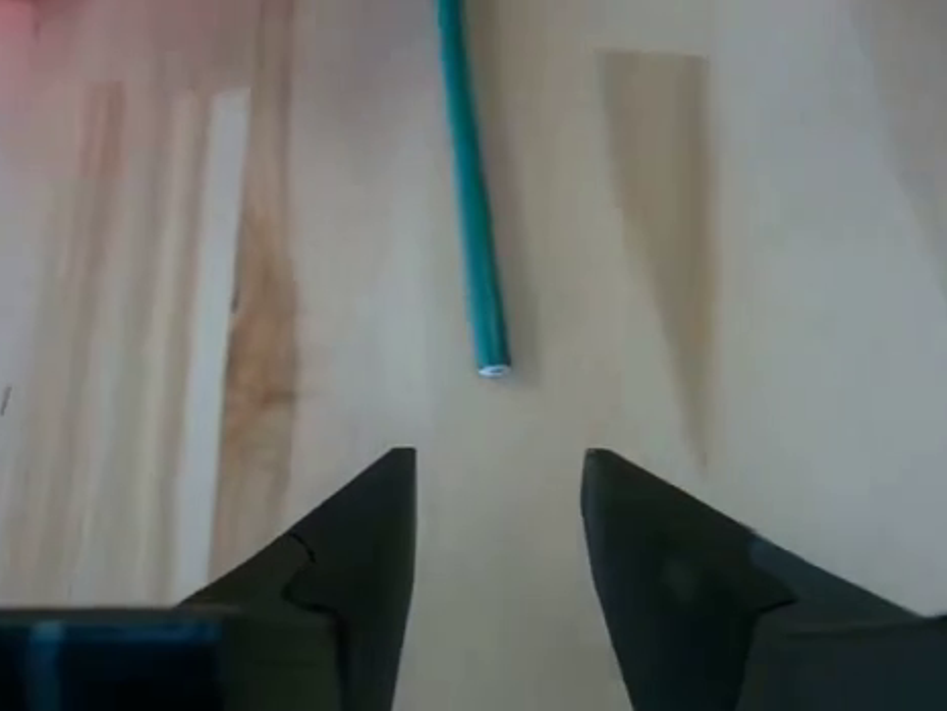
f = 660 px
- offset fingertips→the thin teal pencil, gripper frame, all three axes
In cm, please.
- Looks like 0.5 cm left, 4.4 cm up and 7.2 cm forward.
